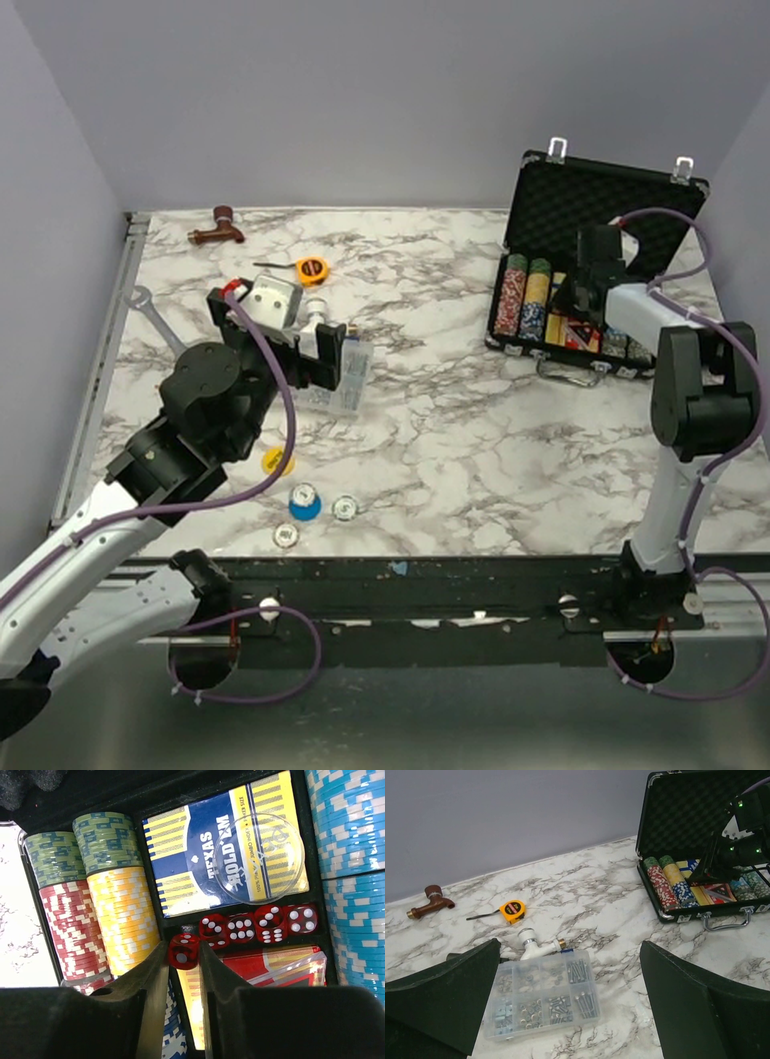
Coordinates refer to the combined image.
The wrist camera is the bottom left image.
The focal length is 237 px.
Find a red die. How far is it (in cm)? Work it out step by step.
Location: (183, 951)
Opposite edges: (181, 969), (184, 933)
Size in pixels = sqrt((184 - 181)**2 + (969 - 933)**2) = 36 px
Actual size ~ 2.3 cm
Depth = focal length * actual size / size in pixels = 237 * 2.3 / 36 = 15.1 cm
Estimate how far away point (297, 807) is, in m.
0.126
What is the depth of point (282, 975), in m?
0.136
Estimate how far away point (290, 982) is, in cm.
13.2
